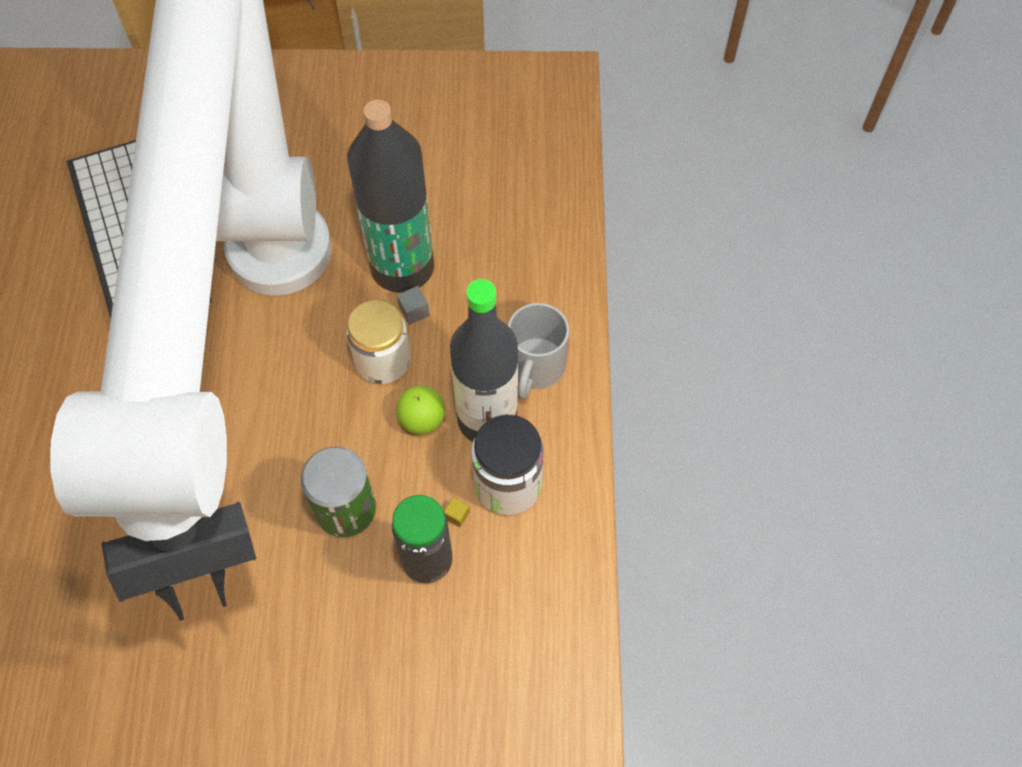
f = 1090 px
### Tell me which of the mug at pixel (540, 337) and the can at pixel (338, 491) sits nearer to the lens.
can

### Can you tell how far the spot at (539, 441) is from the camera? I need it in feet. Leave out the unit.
4.0

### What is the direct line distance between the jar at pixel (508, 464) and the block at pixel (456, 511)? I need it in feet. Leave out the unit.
0.4

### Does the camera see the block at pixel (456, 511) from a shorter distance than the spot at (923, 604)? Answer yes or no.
Yes

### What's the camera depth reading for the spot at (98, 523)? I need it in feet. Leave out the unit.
4.3

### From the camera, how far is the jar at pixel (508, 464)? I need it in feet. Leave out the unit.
4.0

